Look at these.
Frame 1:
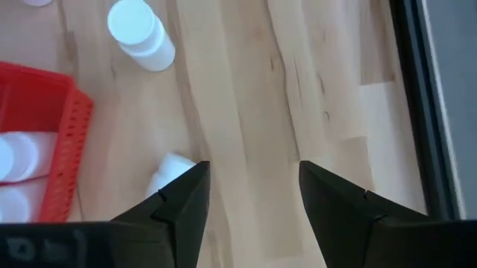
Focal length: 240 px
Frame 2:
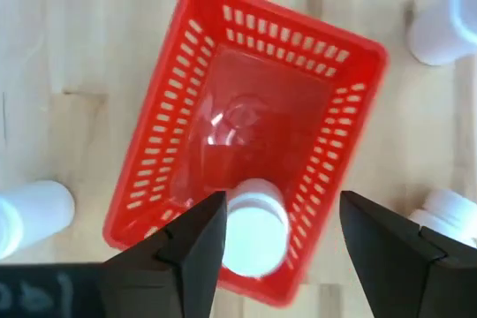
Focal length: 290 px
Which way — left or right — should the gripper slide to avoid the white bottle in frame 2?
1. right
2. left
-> 1.
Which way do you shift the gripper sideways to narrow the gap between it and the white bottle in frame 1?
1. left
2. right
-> 1.
